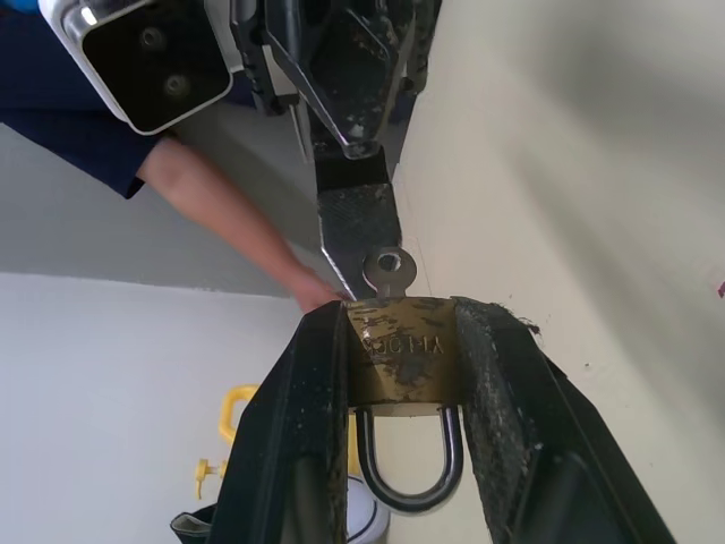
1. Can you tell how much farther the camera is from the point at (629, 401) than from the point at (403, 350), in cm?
10.5
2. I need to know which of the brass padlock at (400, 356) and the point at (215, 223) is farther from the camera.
point at (215, 223)
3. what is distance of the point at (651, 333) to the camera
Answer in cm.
18.5
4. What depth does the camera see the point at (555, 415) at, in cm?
6.2
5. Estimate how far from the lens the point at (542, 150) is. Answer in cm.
27.2
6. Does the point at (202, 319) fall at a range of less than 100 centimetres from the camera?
yes
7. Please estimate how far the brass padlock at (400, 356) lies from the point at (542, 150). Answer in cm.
23.0
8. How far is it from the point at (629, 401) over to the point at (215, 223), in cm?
61.6
